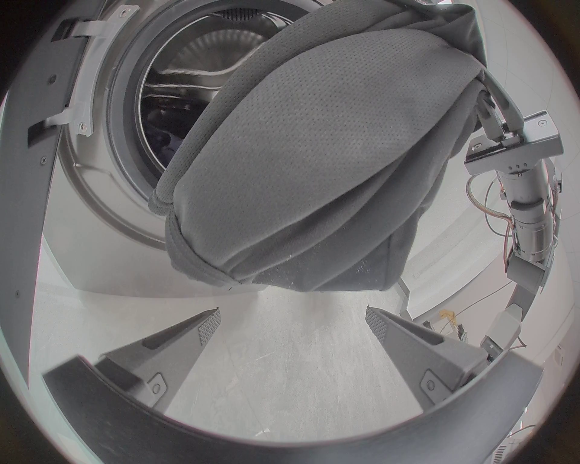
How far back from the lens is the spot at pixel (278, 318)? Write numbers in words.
five hundred forty-five millimetres
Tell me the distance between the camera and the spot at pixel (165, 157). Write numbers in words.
two hundred eleven millimetres
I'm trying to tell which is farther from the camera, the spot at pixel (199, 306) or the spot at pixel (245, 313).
the spot at pixel (245, 313)
